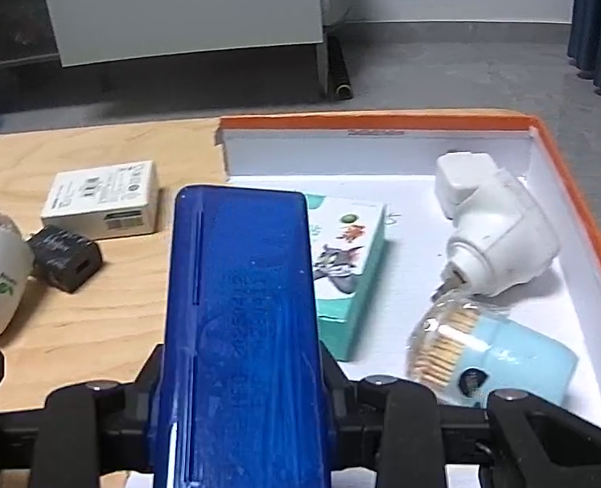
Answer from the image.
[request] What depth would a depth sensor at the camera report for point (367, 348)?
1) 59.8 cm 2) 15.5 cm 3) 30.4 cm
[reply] 3)
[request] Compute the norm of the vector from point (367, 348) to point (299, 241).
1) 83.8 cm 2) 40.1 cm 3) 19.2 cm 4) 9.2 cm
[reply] 3)
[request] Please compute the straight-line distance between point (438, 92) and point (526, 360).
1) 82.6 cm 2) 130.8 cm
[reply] 2)
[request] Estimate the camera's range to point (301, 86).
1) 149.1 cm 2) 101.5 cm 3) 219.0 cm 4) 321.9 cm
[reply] 1)
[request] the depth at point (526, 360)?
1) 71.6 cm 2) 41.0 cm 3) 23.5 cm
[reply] 3)
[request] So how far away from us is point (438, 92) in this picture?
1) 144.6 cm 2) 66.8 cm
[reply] 1)
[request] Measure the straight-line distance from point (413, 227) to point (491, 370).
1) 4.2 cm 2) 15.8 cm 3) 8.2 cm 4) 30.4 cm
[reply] 2)
